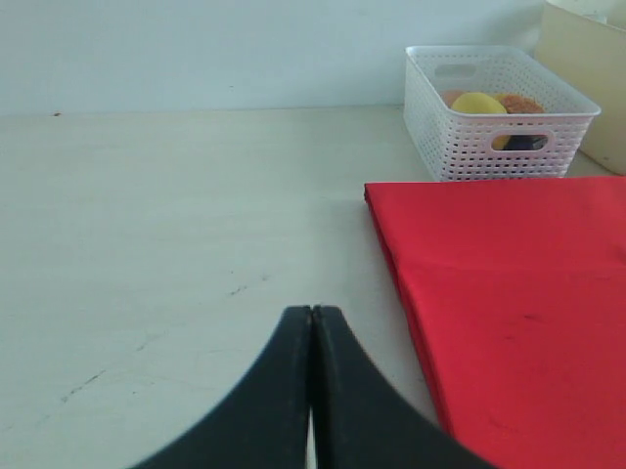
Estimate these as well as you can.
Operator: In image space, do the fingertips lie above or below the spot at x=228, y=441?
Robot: The fingertips appear above the spot at x=228, y=441 in the picture.
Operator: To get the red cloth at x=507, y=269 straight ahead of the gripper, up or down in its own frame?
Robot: Go down.
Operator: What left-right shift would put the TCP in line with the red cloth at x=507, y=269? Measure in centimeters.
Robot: 15.1 centimeters right or so.
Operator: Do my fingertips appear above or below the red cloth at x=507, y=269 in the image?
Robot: The fingertips appear below the red cloth at x=507, y=269 in the image.
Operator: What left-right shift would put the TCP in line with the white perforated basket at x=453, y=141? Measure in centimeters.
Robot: 13.4 centimeters right or so.
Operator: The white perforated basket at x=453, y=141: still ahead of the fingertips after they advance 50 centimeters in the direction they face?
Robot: No
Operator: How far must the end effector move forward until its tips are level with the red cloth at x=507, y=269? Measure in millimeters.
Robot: Something like 237 millimeters.
